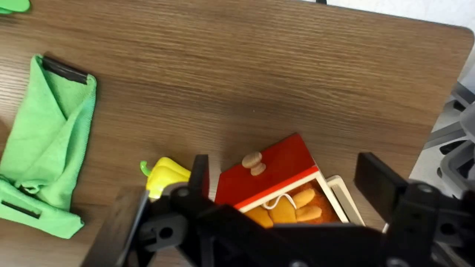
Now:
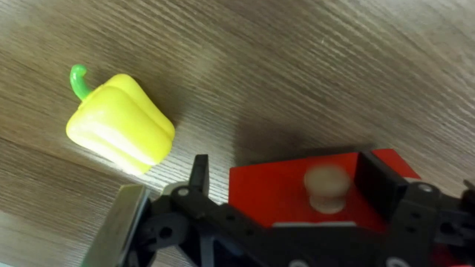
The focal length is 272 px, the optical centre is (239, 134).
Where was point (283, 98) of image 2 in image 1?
[246, 143]
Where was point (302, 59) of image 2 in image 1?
[247, 121]
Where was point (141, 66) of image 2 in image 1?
[170, 149]
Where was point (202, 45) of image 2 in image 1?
[196, 131]
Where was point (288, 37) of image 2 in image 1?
[236, 114]
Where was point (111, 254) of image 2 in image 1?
on the gripper
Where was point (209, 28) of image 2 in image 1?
[197, 123]
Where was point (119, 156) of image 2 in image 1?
hidden
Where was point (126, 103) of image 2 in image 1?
[168, 172]
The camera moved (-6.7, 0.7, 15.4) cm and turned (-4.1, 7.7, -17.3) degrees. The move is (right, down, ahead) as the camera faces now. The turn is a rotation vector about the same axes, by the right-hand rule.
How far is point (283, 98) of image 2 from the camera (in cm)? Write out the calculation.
In image 1: (246, 143)
Lens distortion: small
Corrected for the turn = (246, 143) rotated by (4.1, -7.7, 17.3) degrees = (210, 120)
Disparity in x = 210 - 283 = -73 px
Pixels from centre = 210 - 239 = -29 px
Depth = (focal length * move right - pixels from centre * move ahead) / disparity = (272 * (-6.7) - (-29) * 15.4) / (-73) = (-1822.4 - (-446.6)) / (-73) = -1375.8 / (-73) = 18.8 cm
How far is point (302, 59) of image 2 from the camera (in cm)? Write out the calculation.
In image 1: (247, 121)
Lens distortion: small
Corrected for the turn = (247, 121) rotated by (4.1, -7.7, 17.3) degrees = (217, 99)
Disparity in x = 217 - 302 = -85 px
Pixels from centre = 217 - 239 = -22 px
Depth = (focal length * move right - pixels from centre * move ahead) / disparity = (272 * (-6.7) - (-22) * 15.4) / (-85) = (-1822.4 - (-338.8)) / (-85) = -1483.6 / (-85) = 17.5 cm
